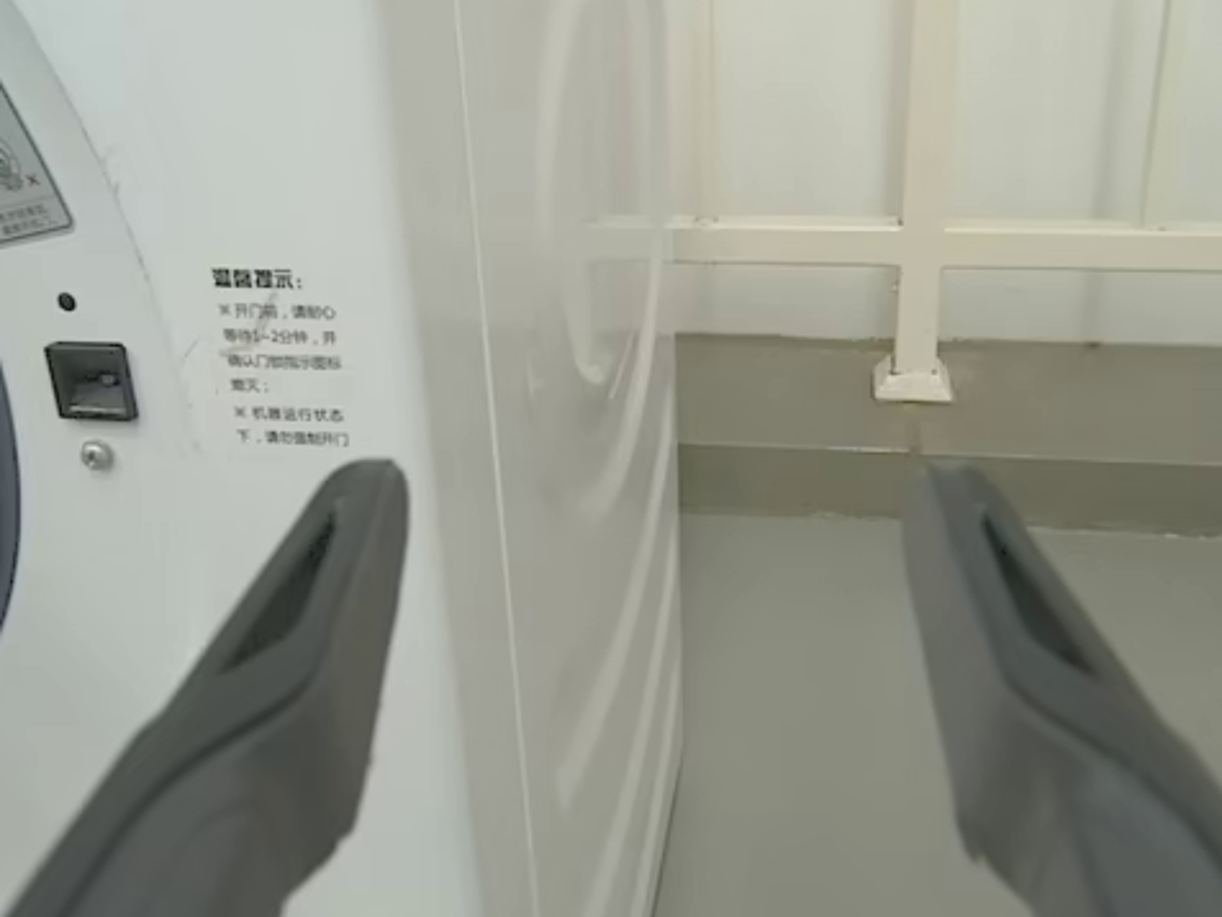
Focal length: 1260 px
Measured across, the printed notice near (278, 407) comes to 0.033 metres.
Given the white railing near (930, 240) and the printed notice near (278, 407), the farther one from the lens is the white railing.
